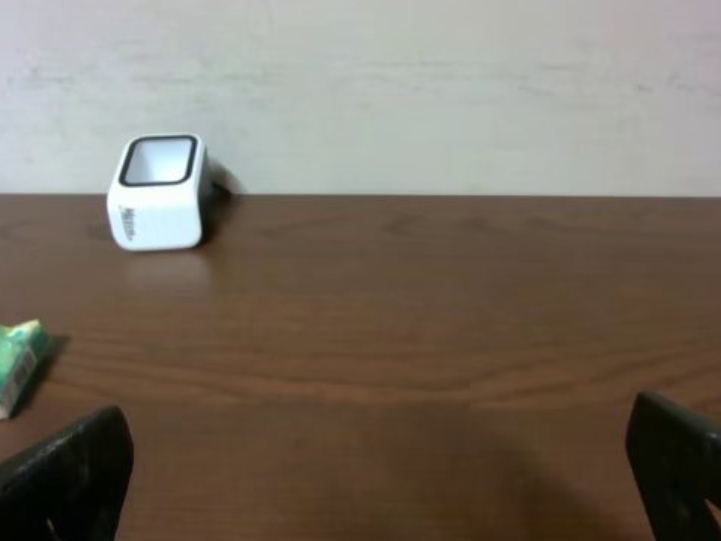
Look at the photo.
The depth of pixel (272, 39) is 52.1 cm.
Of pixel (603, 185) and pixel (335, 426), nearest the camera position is pixel (335, 426).
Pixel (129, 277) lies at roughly 45.6 cm from the camera.
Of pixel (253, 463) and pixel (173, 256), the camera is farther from pixel (173, 256).
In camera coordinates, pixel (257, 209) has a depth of 57.8 cm.
